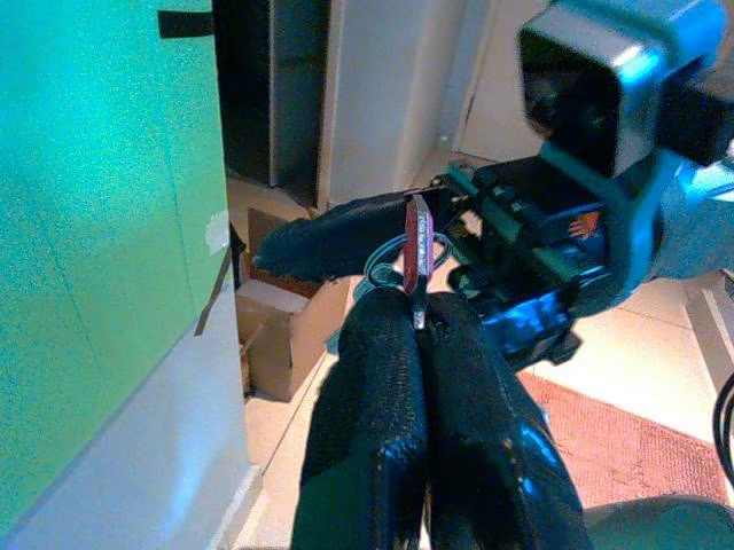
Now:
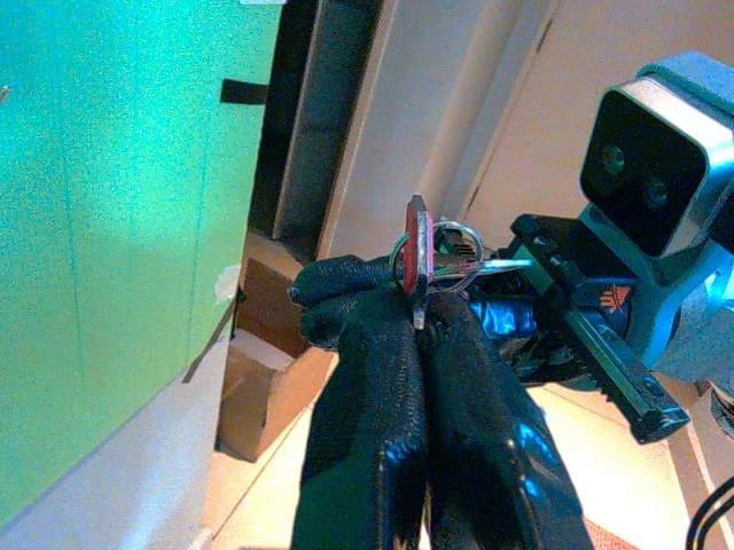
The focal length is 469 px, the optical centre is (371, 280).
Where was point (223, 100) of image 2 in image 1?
[163, 35]
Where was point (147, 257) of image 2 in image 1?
[123, 214]
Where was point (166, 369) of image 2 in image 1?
[175, 323]
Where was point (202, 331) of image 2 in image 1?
[203, 283]
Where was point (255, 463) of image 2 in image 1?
[290, 402]
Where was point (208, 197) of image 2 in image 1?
[174, 145]
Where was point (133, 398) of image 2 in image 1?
[147, 354]
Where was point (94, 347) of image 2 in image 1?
[92, 310]
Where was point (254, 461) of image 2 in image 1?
[288, 400]
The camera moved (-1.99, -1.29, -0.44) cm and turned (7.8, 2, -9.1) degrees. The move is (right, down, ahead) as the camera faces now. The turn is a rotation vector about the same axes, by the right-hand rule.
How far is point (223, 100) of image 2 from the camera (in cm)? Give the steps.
Same point in image 1: (163, 35)
Lens distortion: small
With the camera's turn undone = (163, 35) rotated by (-7.8, -2, 9.1) degrees = (192, 79)
Disparity in x = 192 - 223 = -31 px
Pixels from centre = 192 - 371 = -179 px
Depth = (focal length × move right - pixels from centre × move ahead) / disparity = (469 × (-1.99) - (-179) × (-0.44)) / (-31) = (-933.31 - 78.76) / (-31) = -1012.07 / (-31) = 32.6 cm
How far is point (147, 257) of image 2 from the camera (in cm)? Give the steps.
Same point in image 1: (123, 214)
Lens distortion: small
With the camera's turn undone = (123, 214) rotated by (-7.8, -2, 9.1) degrees = (114, 238)
Disparity in x = 114 - 147 = -33 px
Pixels from centre = 114 - 371 = -257 px
Depth = (focal length × move right - pixels from centre × move ahead) / disparity = (469 × (-1.99) - (-257) × (-0.44)) / (-33) = (-933.31 - 113.08) / (-33) = -1046.39 / (-33) = 31.7 cm
